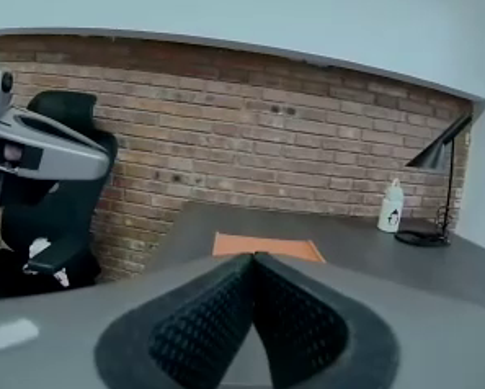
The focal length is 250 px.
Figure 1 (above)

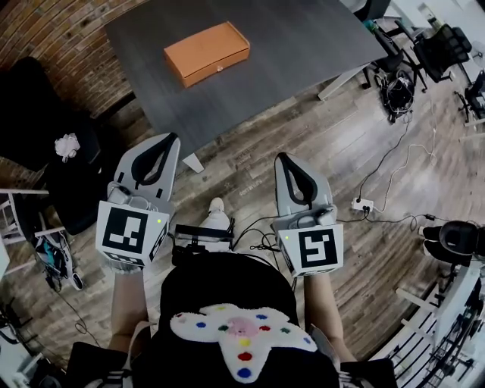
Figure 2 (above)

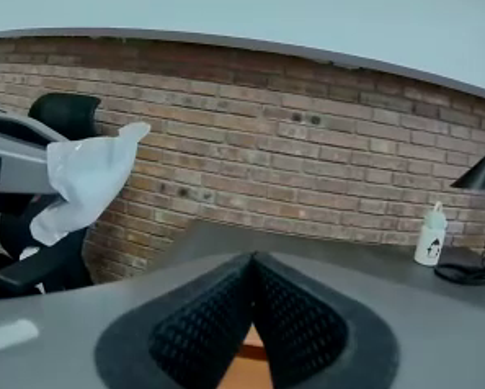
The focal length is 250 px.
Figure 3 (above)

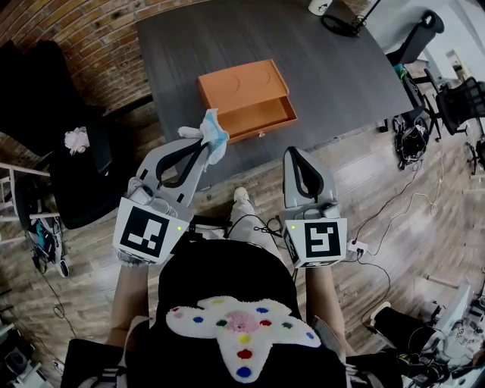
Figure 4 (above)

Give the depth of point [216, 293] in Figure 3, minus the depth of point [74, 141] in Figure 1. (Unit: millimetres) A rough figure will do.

-120 millimetres

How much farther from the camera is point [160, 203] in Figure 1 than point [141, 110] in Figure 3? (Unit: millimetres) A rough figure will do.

183 millimetres

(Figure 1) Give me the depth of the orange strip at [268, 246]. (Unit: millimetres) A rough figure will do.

625 millimetres

